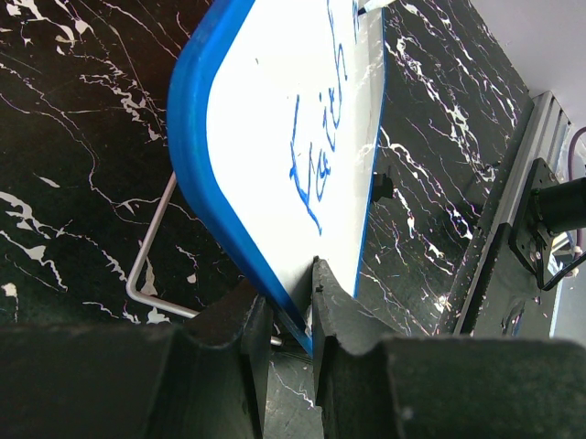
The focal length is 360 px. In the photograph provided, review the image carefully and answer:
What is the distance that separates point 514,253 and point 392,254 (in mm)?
211

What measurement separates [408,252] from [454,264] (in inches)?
2.74

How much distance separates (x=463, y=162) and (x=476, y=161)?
0.031 meters

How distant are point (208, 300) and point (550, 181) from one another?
0.558m

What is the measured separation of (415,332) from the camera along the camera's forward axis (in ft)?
1.037

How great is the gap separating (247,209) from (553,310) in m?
0.510

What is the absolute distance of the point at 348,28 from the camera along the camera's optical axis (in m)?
0.193

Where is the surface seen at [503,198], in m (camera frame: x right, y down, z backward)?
(0.278, -0.032, -0.471)

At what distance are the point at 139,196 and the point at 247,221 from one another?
156mm

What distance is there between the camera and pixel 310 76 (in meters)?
0.129

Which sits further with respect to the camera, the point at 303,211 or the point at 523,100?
the point at 523,100

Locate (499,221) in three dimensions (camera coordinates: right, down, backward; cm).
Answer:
(26.1, -0.1, -45.2)

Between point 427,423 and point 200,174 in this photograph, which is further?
point 200,174

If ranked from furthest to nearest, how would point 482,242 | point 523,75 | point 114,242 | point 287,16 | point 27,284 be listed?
1. point 523,75
2. point 482,242
3. point 114,242
4. point 27,284
5. point 287,16

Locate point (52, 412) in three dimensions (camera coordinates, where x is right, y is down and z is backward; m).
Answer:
(-0.019, 0.015, -0.028)

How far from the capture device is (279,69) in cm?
10.1

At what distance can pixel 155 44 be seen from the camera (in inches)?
9.87

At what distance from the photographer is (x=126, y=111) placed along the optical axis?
228 mm

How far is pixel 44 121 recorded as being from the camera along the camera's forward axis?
0.201m

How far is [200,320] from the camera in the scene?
8.1cm

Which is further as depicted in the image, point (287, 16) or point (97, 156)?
point (97, 156)

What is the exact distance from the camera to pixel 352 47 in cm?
21.2

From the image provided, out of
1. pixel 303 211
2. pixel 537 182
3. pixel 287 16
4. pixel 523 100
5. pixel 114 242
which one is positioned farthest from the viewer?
pixel 523 100
